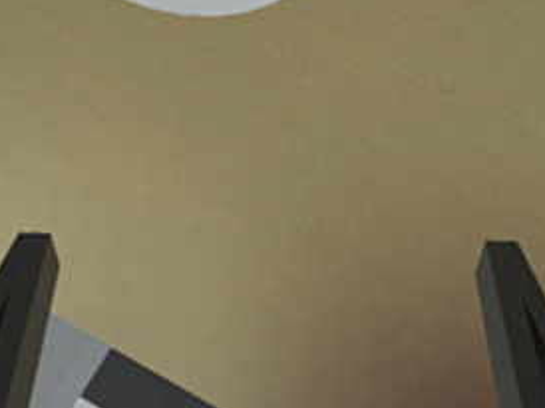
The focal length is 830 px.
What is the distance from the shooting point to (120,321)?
0.824 metres

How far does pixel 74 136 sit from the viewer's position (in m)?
0.584

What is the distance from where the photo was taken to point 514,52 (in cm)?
35.6

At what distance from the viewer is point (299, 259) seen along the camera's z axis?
1.891ft

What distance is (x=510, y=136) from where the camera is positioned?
0.396 m

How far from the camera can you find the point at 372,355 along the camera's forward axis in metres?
0.638
